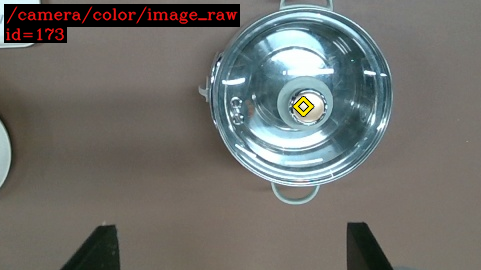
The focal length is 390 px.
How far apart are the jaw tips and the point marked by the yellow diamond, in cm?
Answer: Something like 31.9 centimeters.
